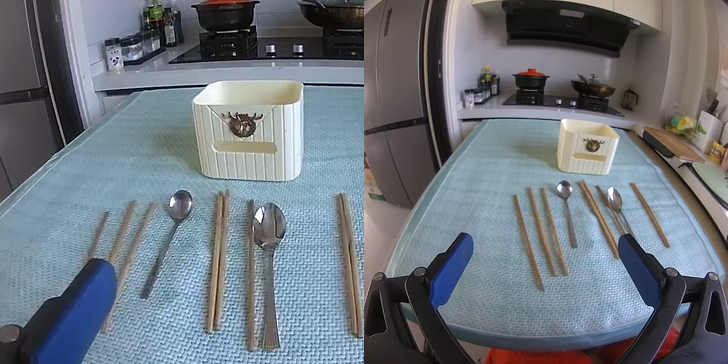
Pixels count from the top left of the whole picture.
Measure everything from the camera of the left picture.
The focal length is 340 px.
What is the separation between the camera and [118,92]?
3.640ft

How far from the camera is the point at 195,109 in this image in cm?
49.8

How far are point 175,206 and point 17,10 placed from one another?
1001 millimetres

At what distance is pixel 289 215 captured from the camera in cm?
43.2

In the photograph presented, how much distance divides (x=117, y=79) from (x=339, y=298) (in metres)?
0.96

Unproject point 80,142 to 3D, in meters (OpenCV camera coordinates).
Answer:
(-0.238, -0.086, 0.771)

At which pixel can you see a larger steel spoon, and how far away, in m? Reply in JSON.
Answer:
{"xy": [269, 258], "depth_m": 0.371}

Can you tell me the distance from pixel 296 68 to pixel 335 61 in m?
0.13

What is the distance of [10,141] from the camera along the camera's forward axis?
133.3 centimetres

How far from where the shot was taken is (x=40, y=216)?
0.54 m

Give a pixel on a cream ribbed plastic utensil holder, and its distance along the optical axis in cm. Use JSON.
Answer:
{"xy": [250, 130], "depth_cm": 47.6}

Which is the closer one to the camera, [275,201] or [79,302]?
[79,302]

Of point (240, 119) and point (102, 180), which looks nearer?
point (240, 119)

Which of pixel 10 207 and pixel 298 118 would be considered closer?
pixel 298 118

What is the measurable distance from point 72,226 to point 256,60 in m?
0.73

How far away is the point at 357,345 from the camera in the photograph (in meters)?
0.25

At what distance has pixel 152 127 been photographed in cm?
78.4

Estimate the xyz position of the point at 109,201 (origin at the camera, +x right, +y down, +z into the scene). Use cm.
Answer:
(-11.7, 3.3, 54.4)

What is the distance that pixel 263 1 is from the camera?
1.28 metres
